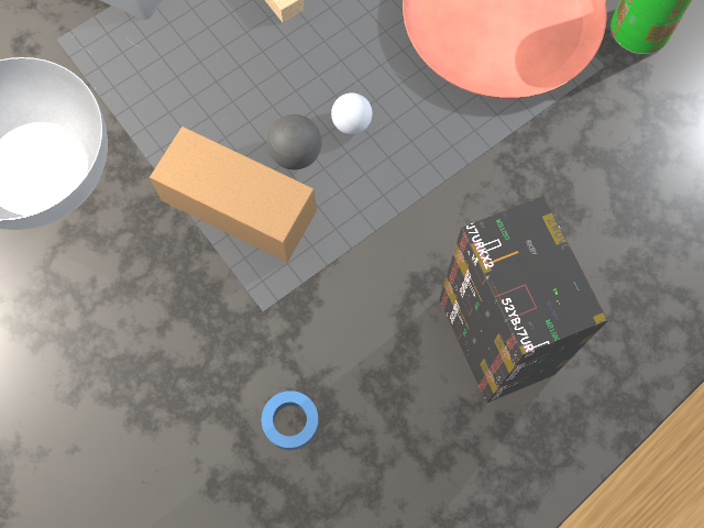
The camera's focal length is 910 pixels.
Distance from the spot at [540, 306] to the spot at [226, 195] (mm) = 338 mm
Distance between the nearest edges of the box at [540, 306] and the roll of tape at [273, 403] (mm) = 154 mm
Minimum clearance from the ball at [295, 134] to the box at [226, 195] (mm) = 20 mm
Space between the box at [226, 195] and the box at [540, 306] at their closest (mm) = 153 mm
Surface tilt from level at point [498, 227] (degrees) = 0 deg
